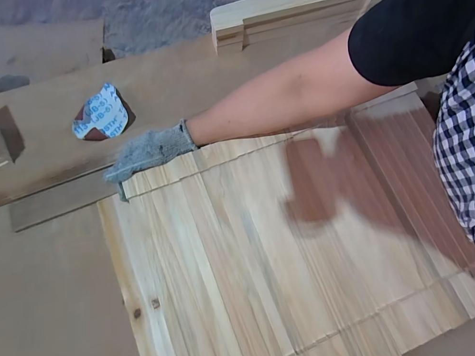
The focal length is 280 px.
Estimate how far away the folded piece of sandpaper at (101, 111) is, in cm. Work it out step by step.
Endpoints: (72, 122), (129, 122)
Physical size ~ 10.2 cm
Size in pixels = 129 - 72 = 57 px
Depth = focal length * physical size / size in pixels = 280 * 10.2 / 57 = 50.1 cm
